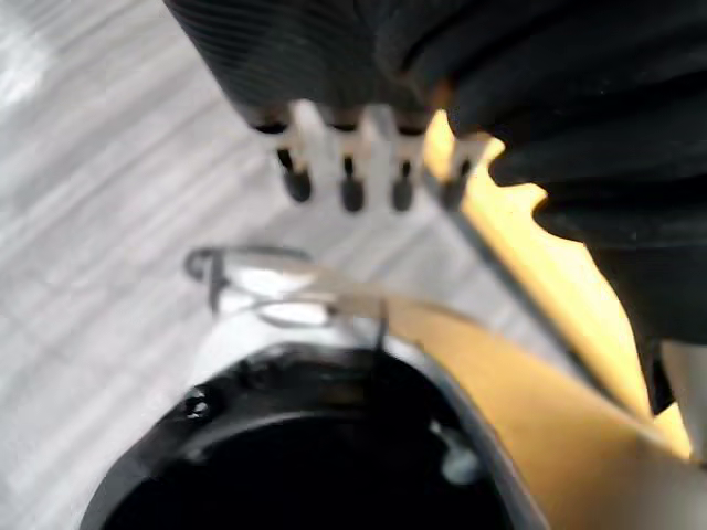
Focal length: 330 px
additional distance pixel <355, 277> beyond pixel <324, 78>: 475 mm.
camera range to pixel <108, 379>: 474 mm.
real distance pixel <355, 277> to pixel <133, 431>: 397 mm.
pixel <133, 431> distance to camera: 484 mm.
